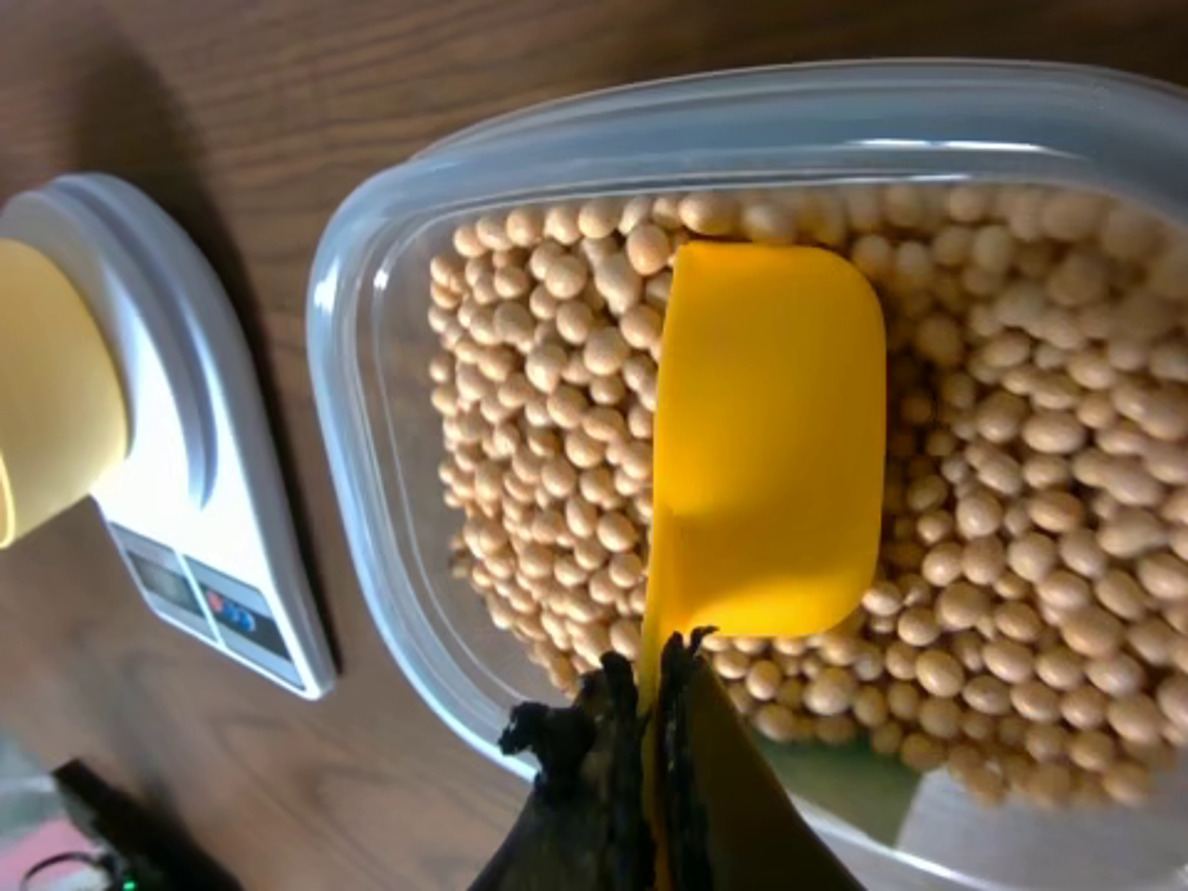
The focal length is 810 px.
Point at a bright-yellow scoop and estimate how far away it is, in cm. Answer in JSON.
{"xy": [773, 335], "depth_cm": 11.0}
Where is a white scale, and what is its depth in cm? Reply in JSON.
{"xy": [191, 498], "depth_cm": 31.0}
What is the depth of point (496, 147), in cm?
11.9
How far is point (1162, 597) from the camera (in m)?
0.107
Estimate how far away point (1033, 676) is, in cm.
12.1
